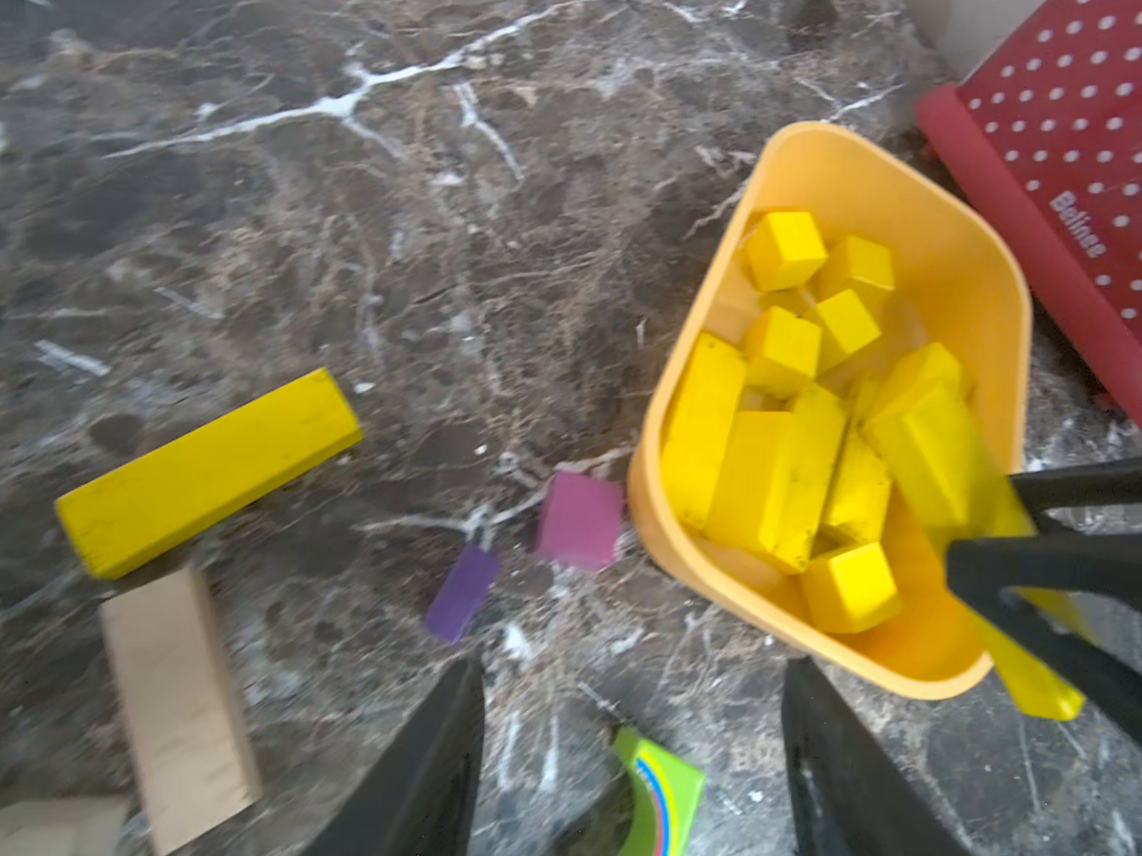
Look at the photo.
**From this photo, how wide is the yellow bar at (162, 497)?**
3.2 cm

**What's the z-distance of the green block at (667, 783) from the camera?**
18.9 cm

